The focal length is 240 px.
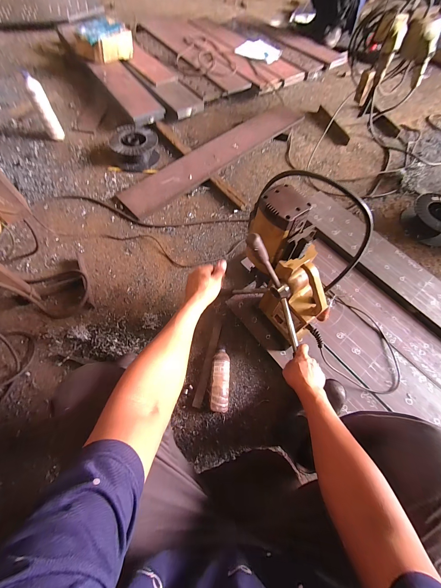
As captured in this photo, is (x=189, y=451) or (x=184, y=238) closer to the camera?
(x=189, y=451)

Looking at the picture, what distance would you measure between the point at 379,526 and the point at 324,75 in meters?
2.925

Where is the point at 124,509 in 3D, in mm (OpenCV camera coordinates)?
(-84, 187, 210)

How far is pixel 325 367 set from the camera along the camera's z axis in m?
0.861

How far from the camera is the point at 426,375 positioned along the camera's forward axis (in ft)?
2.940

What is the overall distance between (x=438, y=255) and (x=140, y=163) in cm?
170.4

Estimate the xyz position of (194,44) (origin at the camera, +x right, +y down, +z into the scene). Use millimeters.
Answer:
(-213, -2048, 1984)

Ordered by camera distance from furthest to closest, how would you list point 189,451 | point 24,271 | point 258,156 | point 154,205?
1. point 258,156
2. point 154,205
3. point 24,271
4. point 189,451

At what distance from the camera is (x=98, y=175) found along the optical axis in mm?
1389

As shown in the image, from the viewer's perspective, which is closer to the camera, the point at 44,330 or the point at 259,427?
the point at 259,427

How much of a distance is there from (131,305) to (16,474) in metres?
0.630

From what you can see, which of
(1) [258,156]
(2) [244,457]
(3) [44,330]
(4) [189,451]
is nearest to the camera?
(2) [244,457]

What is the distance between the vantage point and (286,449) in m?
0.788

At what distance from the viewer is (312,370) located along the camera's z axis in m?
0.564

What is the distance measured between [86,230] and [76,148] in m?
0.690

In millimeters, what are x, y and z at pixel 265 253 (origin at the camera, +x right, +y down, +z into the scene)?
(92, -83, 497)

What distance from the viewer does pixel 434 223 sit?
4.088 ft

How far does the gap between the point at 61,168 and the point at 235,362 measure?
1.471 metres

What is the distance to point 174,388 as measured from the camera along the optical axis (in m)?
0.367

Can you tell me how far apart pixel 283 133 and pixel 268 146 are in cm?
14.0

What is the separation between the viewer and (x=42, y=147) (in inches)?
58.40

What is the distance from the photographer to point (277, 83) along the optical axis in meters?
1.798

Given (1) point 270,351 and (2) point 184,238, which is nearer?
(1) point 270,351
